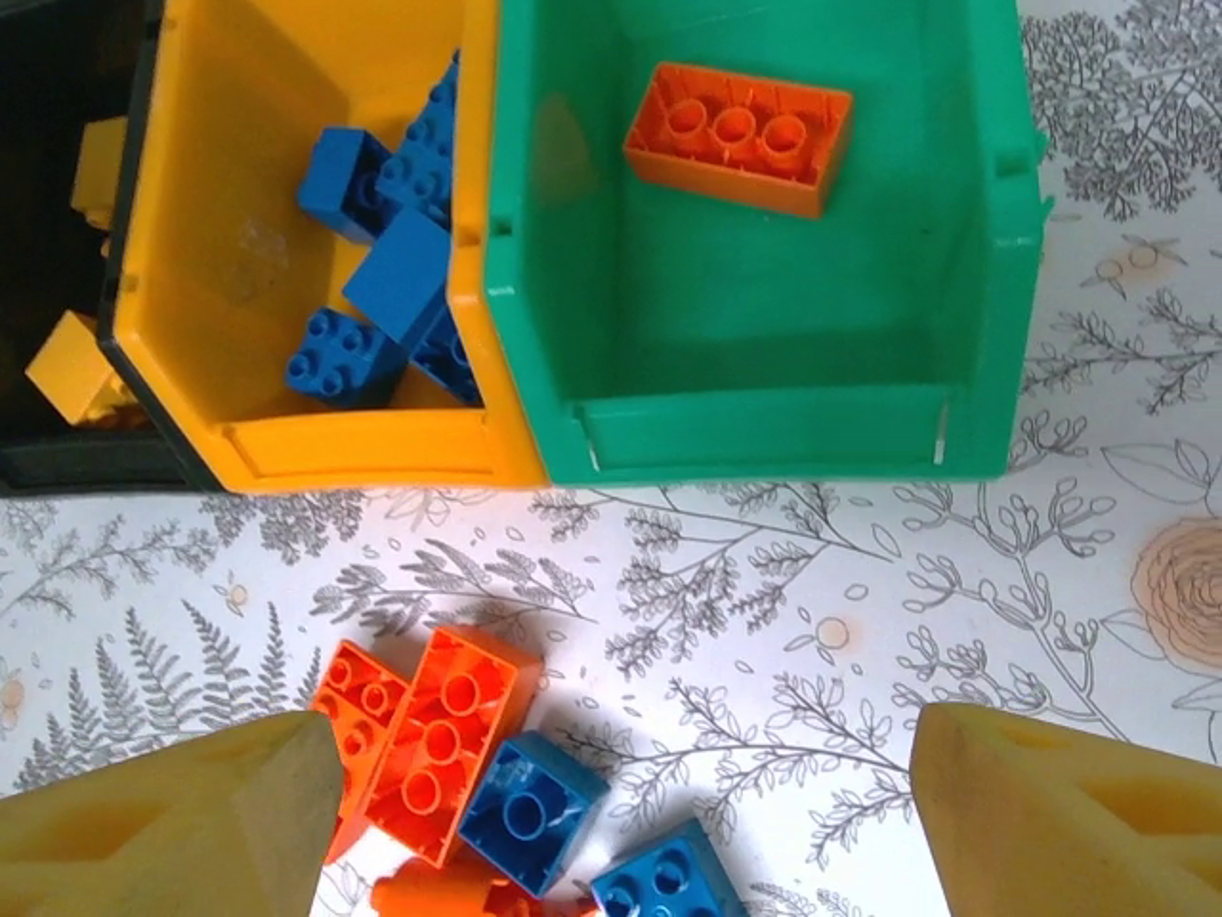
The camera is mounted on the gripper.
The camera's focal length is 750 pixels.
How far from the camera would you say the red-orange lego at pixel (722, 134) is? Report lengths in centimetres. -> 23.1
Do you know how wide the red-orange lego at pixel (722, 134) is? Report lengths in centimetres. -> 3.7
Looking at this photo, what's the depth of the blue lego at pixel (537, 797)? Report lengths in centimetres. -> 21.2
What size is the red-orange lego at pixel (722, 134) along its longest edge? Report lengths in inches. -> 2.6
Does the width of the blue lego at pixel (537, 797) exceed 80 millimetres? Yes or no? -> no
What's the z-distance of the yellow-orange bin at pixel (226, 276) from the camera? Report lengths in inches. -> 9.6
